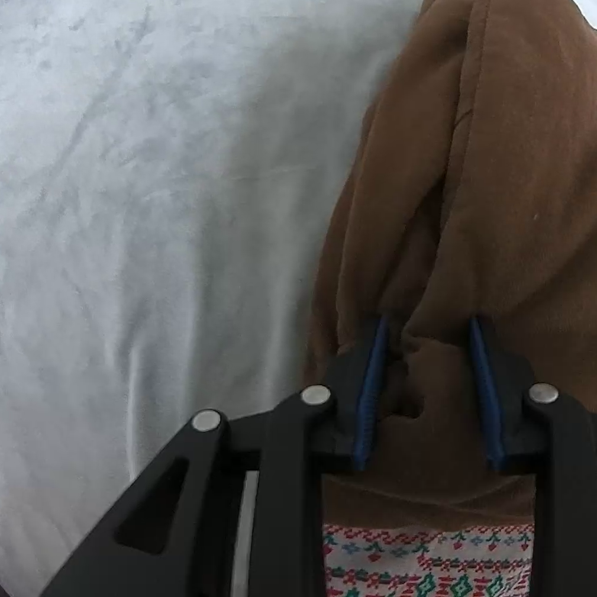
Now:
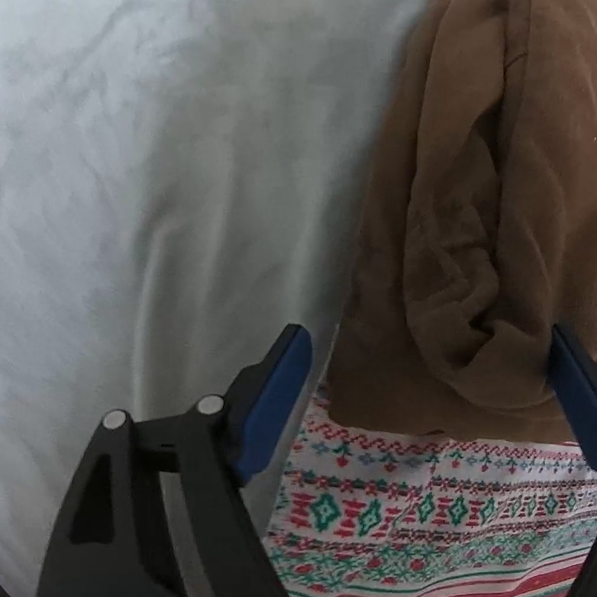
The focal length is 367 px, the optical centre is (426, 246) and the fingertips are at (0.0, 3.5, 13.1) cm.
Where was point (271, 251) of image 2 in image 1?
[242, 356]
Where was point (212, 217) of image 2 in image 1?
[183, 325]
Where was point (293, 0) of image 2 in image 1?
[256, 74]
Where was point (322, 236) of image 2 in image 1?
[291, 340]
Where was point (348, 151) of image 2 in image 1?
[315, 240]
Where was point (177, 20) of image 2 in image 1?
[138, 120]
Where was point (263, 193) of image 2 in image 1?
[231, 297]
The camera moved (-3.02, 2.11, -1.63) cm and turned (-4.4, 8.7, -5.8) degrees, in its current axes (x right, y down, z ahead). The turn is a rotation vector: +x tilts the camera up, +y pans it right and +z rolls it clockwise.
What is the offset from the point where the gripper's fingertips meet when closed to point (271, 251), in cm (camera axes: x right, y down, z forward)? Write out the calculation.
Same point in image 1: (242, 356)
Lens distortion: too large to triangulate
Estimated depth ≈ 12.1 cm
Right of the camera ≈ -5.5 cm
Down from the camera ≈ 0.2 cm
From the fingertips = (right, down, depth) − fingertips = (-5.5, 0.2, 12.1) − (0.0, 3.5, 13.1) = (-5.5, -3.3, -1.0) cm
Between the fingers? no
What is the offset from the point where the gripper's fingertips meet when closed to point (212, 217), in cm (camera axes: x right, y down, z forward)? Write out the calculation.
Same point in image 1: (183, 325)
Lens distortion: too large to triangulate
Estimated depth ≈ 11.3 cm
Right of the camera ≈ -7.6 cm
Down from the camera ≈ -1.0 cm
From the fingertips = (right, down, depth) − fingertips = (-7.6, -1.0, 11.3) − (0.0, 3.5, 13.1) = (-7.6, -4.5, -1.8) cm
Between the fingers? no
